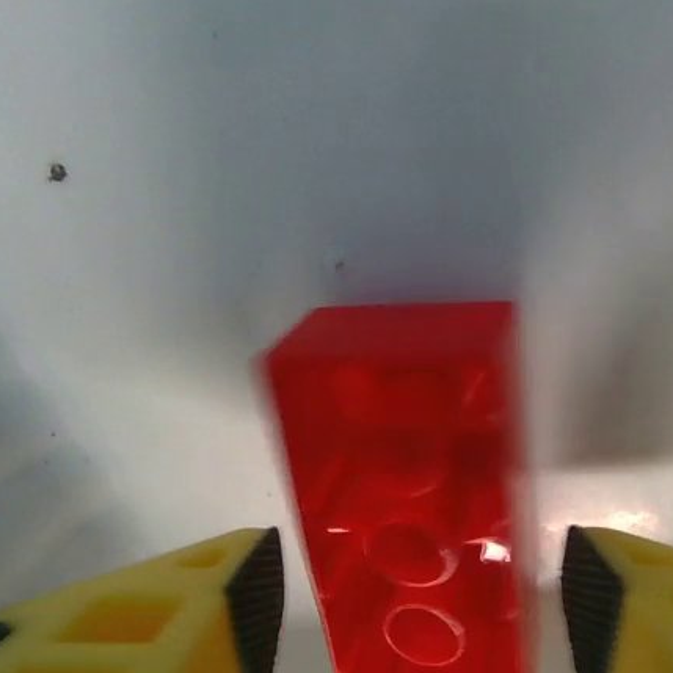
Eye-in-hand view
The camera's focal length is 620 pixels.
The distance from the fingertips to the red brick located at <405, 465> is 0.9 in.
